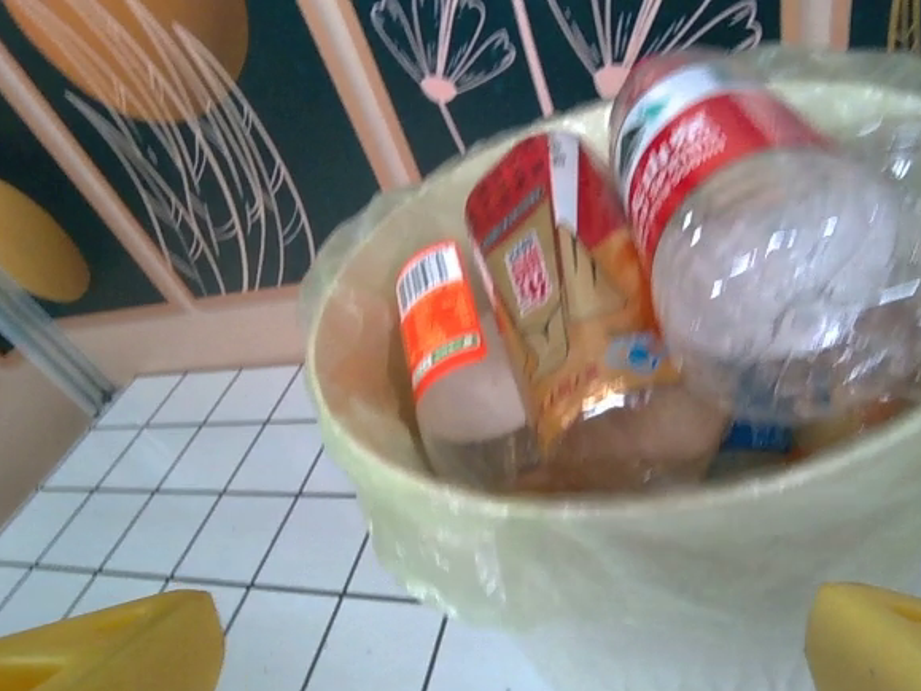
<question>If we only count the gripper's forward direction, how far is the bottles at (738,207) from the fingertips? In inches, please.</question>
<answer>About 3 in.</answer>
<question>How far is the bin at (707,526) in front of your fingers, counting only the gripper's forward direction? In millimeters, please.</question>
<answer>51 mm from the fingertips.</answer>
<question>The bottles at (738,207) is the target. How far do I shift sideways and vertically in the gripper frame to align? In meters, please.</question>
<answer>Move 0.06 m right and 0.04 m up.</answer>
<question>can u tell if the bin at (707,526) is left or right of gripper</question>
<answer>Right, as far as I can tell.</answer>
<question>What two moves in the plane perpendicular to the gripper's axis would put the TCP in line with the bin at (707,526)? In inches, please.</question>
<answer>Move the gripper 2 in right and 1 in down.</answer>
